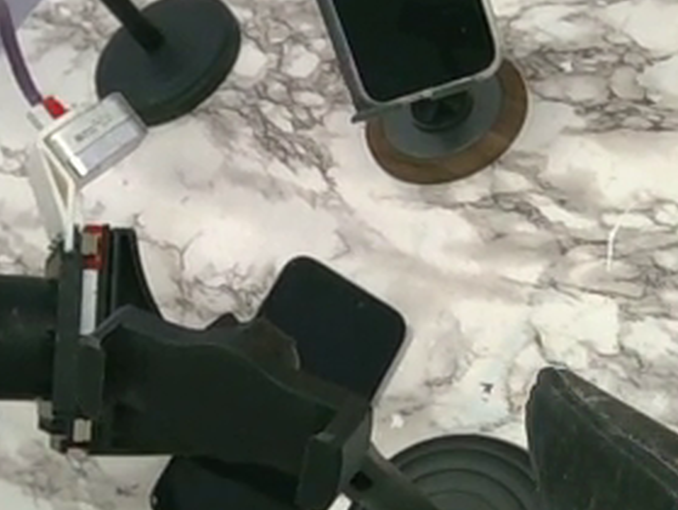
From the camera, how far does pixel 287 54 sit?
2.077ft

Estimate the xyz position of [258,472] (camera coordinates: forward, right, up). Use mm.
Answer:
(455, -39, -104)

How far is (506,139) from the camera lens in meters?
0.524

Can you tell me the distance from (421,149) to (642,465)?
0.438 metres

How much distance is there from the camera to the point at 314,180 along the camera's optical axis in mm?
566

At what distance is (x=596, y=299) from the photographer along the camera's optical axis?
1.508ft

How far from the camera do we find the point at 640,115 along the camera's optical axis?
1.656 ft

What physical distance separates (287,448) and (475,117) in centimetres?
32.5

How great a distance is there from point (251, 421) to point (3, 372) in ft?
0.601

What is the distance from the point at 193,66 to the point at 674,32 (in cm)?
30.2

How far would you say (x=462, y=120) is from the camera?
532mm

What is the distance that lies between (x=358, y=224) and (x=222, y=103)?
15.5cm

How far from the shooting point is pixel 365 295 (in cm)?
49.7

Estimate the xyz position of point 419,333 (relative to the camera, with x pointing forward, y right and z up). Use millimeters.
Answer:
(486, 40, -40)

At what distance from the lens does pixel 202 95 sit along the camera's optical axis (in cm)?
64.0

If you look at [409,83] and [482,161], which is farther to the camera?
[482,161]

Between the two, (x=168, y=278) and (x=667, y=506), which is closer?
(x=667, y=506)

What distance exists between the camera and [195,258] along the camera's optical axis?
1.872ft

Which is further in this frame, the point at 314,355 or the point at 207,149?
the point at 207,149

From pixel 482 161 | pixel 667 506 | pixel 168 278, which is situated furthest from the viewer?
pixel 168 278

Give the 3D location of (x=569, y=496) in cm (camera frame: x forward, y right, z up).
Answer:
(13.1, 3.1, -3.3)

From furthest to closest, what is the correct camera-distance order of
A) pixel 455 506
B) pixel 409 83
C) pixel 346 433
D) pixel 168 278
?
pixel 168 278 → pixel 409 83 → pixel 455 506 → pixel 346 433

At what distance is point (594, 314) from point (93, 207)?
1.110ft
